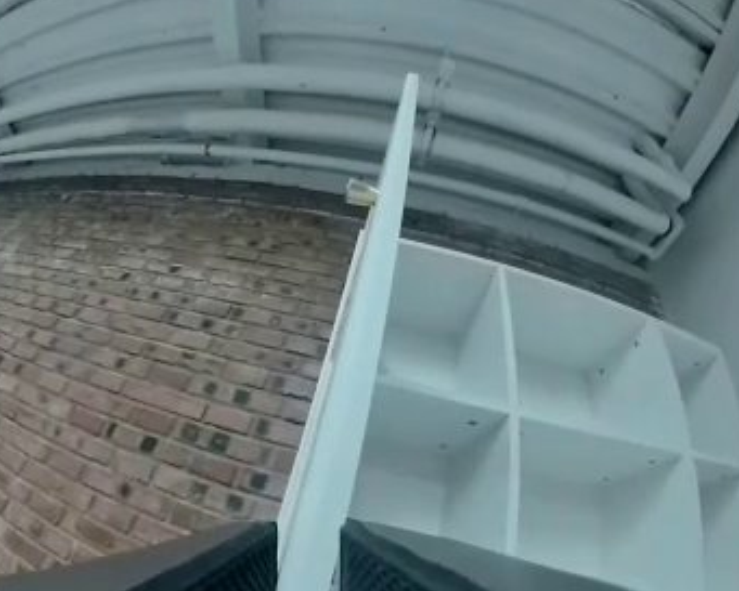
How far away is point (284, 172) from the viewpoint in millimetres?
1364

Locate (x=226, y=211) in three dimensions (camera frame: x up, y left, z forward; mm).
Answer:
(335, 528, 1174)

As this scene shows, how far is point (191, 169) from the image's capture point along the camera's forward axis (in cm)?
135.4

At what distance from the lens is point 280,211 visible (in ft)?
3.975

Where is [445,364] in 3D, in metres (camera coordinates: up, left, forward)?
(-0.156, -0.177, 0.747)

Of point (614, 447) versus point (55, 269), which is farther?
point (55, 269)

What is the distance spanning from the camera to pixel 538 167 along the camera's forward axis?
1104mm

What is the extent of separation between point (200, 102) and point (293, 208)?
1.949 feet

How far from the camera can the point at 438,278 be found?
0.705m

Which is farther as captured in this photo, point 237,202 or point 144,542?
point 237,202

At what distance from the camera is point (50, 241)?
97.3 centimetres

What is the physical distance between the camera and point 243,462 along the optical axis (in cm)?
60.3

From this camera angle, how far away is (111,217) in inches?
43.06

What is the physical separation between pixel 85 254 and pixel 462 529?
139.7cm

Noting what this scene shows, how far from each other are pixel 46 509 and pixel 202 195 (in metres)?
1.208

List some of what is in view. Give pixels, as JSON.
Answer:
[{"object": "white slatted cabinet door", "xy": [349, 375]}]

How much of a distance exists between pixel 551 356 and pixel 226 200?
4.031 feet

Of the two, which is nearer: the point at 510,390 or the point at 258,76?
the point at 510,390
